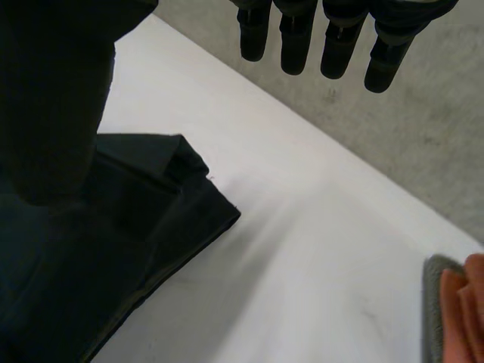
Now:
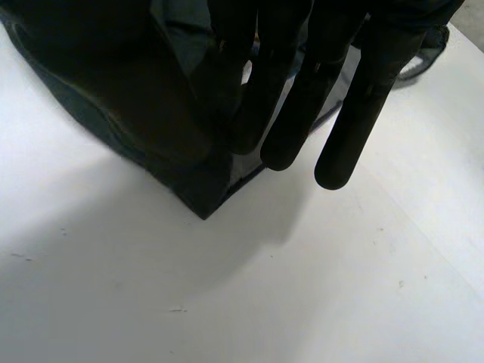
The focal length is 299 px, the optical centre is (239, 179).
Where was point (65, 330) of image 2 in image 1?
out of view
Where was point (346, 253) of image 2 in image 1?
out of view
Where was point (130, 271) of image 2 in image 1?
out of view
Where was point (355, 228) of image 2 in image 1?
out of view
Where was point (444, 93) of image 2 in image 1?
[317, 228]
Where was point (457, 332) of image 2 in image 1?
out of view
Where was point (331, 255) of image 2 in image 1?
out of view
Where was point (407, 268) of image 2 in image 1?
out of view
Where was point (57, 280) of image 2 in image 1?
out of view
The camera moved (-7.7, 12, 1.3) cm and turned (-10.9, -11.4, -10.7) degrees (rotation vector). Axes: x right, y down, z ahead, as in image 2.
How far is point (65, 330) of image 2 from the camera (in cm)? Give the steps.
Match in image 1: out of view, so can't triangulate
Estimated depth ≈ 10.8 cm
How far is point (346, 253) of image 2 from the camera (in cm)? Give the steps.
Match in image 1: out of view, so can't triangulate
Estimated depth ≈ 17.5 cm
